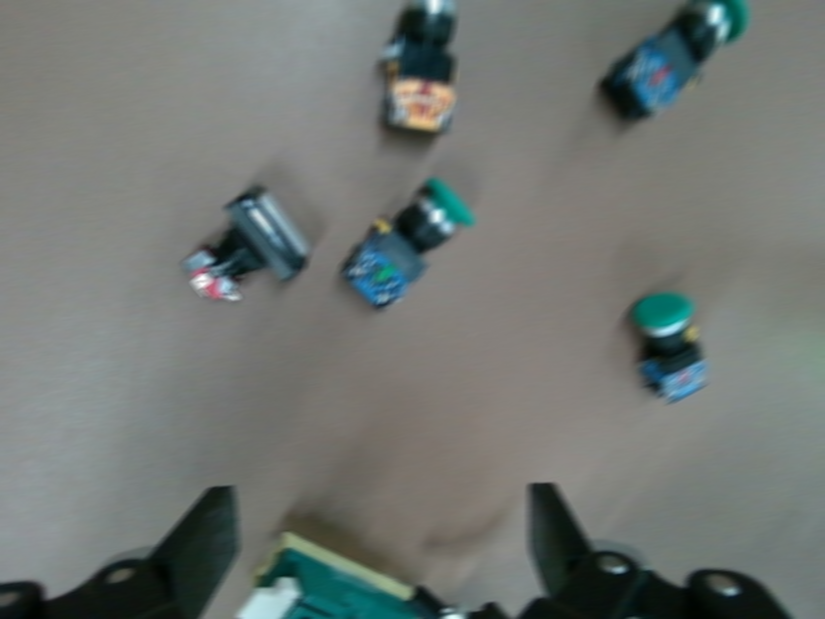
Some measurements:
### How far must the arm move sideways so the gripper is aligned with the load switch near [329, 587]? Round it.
left: 5 centimeters

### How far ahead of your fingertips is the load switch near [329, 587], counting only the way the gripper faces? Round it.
16 centimeters

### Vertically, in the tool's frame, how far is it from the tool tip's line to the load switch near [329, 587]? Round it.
down: 15 centimeters

